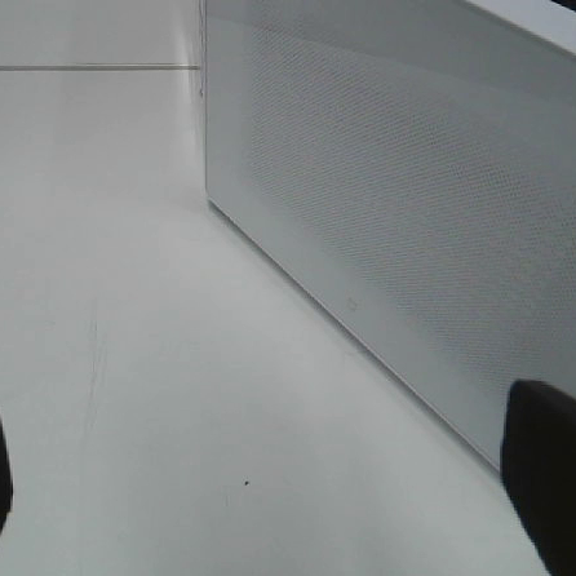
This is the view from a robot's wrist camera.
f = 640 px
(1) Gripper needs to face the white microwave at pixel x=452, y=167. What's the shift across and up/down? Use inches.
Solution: Right by 3.9 in; up by 0.5 in
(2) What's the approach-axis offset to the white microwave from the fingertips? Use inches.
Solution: Approximately 8.3 in
